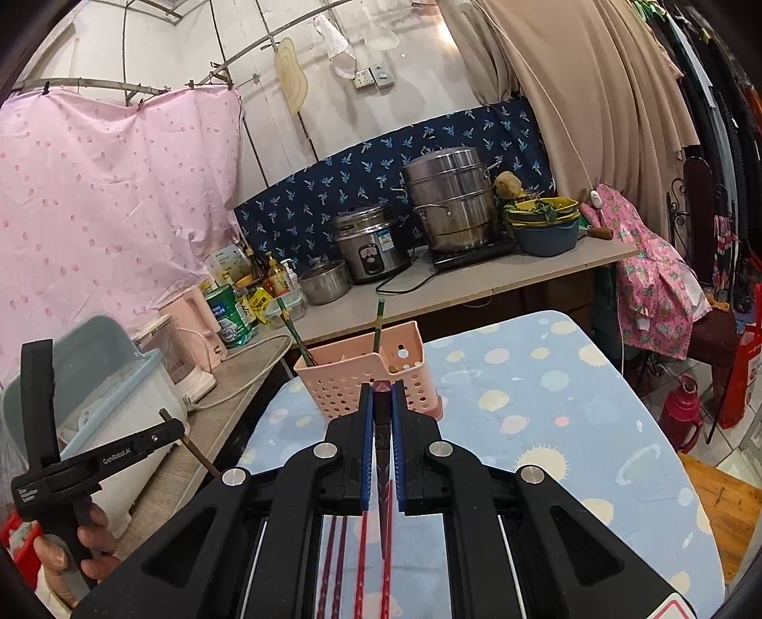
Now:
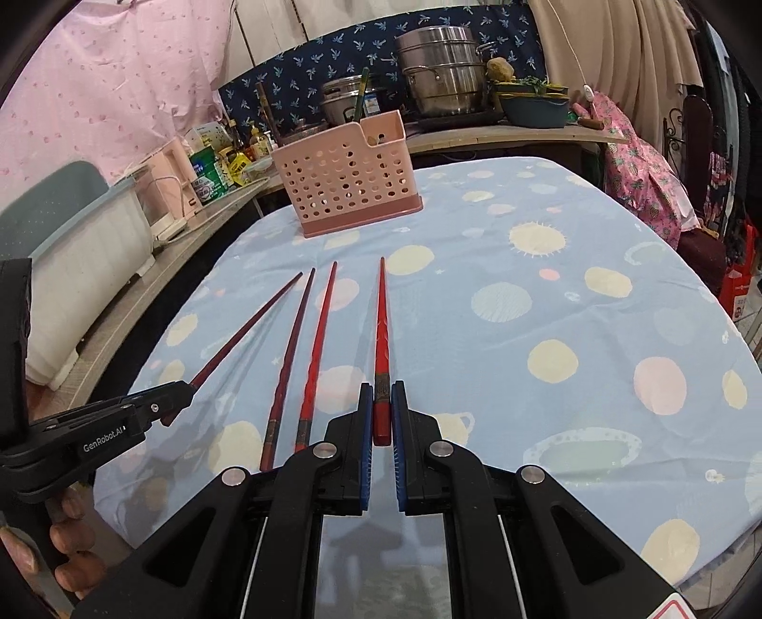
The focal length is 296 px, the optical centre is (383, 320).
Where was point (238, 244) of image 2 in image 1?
[270, 421]
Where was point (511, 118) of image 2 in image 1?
[523, 246]
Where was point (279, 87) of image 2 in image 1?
[293, 212]
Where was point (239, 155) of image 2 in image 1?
[259, 290]
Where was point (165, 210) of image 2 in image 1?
[191, 361]
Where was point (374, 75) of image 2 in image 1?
[385, 206]
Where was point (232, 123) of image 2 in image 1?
[250, 249]
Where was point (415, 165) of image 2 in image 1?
[432, 319]
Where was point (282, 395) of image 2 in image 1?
[337, 608]
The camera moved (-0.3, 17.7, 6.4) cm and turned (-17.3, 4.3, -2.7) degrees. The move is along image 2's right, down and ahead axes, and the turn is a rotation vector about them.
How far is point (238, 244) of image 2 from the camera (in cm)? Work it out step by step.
Same point in image 1: (270, 421)
Lens distortion: too large to triangulate
Depth ~ 51.9 cm
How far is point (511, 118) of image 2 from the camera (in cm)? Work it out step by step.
Same point in image 1: (523, 246)
Lens distortion: too large to triangulate
Depth ~ 69.4 cm
